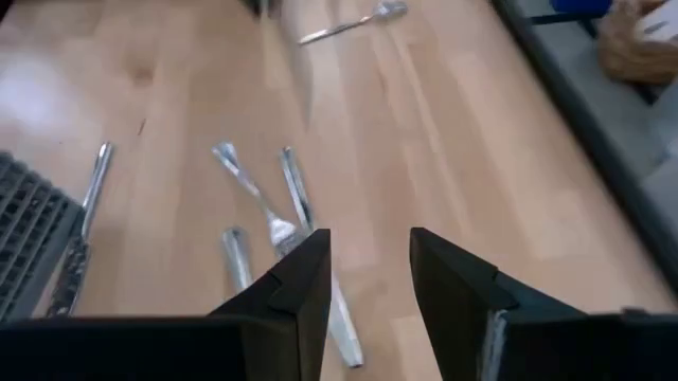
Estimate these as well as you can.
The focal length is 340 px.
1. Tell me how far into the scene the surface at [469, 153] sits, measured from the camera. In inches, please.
Looking through the camera, the surface at [469, 153] is about 14.6 in away.
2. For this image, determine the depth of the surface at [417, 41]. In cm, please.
The distance from the camera to the surface at [417, 41] is 46.6 cm.
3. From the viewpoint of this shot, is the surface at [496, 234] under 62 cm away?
yes
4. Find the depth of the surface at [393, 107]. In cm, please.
The surface at [393, 107] appears at a camera distance of 40.6 cm.
